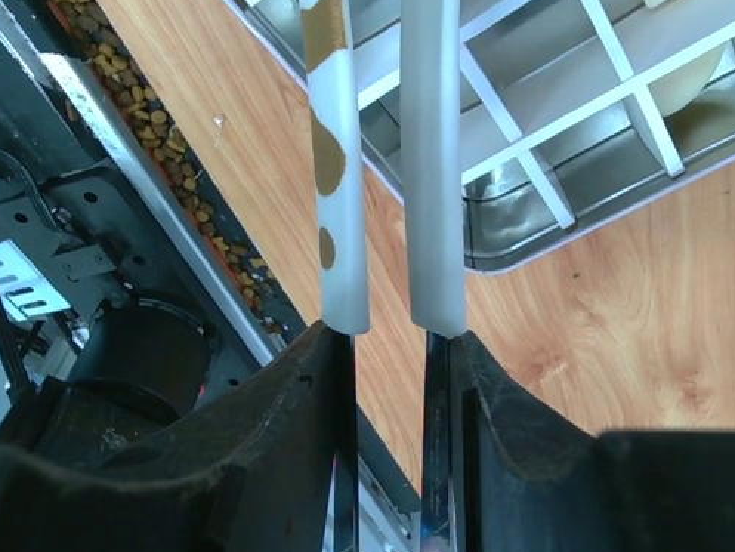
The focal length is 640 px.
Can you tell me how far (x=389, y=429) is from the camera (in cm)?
42.7

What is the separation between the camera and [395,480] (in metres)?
0.490

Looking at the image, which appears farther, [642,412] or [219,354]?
[642,412]

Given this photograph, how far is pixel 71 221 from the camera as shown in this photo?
32.4 centimetres

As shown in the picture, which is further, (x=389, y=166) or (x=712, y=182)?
(x=712, y=182)

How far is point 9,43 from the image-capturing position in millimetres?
270

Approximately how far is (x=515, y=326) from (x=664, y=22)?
18.9cm

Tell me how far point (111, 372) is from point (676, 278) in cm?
28.7

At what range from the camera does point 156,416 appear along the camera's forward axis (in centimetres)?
30.9

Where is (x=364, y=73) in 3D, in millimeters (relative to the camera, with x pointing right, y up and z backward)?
(-1, 70, -220)

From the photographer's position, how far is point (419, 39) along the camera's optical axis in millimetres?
119

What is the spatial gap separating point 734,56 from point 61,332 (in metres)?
0.376

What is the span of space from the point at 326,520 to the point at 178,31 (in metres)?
0.206

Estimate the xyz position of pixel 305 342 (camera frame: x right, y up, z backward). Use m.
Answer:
(-0.012, -0.014, -0.132)

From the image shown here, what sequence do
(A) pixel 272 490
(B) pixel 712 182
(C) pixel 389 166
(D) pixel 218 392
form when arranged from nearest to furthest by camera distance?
1. (A) pixel 272 490
2. (C) pixel 389 166
3. (B) pixel 712 182
4. (D) pixel 218 392

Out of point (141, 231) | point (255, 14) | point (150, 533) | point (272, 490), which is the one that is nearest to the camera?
point (150, 533)

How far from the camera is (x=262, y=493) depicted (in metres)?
0.081

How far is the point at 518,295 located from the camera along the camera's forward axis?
0.339 metres

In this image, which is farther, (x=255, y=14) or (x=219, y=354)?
(x=219, y=354)

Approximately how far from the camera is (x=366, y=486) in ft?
1.605

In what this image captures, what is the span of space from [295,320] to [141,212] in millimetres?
113

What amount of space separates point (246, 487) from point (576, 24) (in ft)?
0.727

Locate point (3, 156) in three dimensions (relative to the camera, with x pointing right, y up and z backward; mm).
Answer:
(-165, 55, -301)
